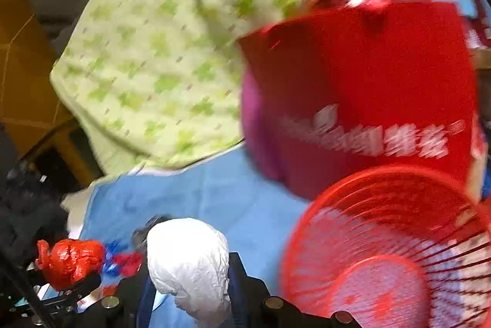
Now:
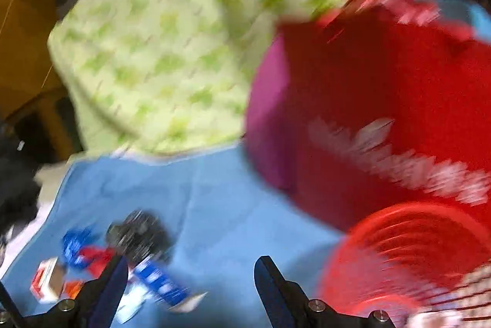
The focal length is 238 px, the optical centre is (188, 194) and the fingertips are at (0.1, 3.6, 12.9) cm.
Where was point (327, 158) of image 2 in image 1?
[303, 145]
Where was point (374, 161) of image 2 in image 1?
[334, 140]
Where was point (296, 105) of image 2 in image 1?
[267, 106]
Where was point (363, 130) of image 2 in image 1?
[318, 117]
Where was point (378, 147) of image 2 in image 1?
[332, 129]
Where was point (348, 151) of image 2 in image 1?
[311, 136]
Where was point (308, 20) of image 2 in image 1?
[254, 31]
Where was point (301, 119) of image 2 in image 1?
[274, 118]
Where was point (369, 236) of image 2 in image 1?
[336, 204]
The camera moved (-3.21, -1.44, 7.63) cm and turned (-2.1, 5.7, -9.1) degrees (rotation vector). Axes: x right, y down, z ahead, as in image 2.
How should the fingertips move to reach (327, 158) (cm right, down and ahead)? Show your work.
In image 1: (303, 145)
Lens distortion: too large to triangulate
Depth by eye ≈ 27.3 cm
Right of the camera ≈ 18.3 cm
Down from the camera ≈ -4.8 cm
From the fingertips = (right, down, depth) - fingertips = (18.3, -4.8, 27.3) - (0.1, 3.6, 12.9) = (18.2, -8.4, 14.4) cm
Would closing now pinch that exact spot? no
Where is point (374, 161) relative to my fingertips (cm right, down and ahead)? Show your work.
In image 1: (334, 140)
Lens distortion: too large to triangulate
Depth by eye ≈ 19.9 cm
Right of the camera ≈ 20.3 cm
Down from the camera ≈ -3.6 cm
From the fingertips = (right, down, depth) - fingertips = (20.3, -3.6, 19.9) - (0.1, 3.6, 12.9) = (20.2, -7.2, 7.0) cm
Would closing now pinch that exact spot? no
